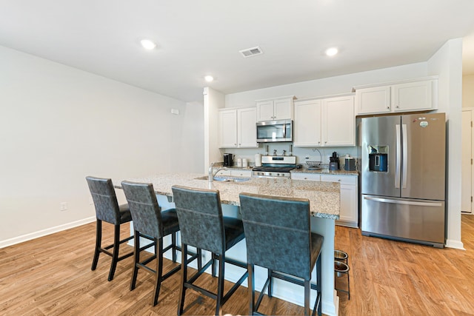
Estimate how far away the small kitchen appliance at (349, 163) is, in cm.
359.2
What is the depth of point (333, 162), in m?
3.73
